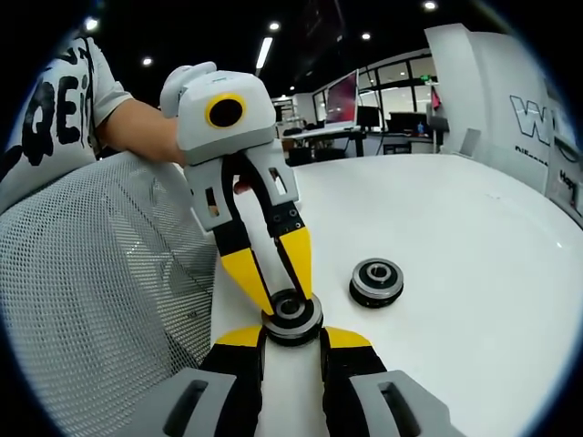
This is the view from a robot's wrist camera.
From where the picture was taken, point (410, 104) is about 241.1cm away.
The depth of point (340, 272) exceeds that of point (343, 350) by 9.3cm.
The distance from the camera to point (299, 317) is 11.7cm.
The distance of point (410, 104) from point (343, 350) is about 392.3cm.
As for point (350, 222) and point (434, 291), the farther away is point (350, 222).
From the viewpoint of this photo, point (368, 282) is 13.3cm away.
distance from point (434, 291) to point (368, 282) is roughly 6.7cm
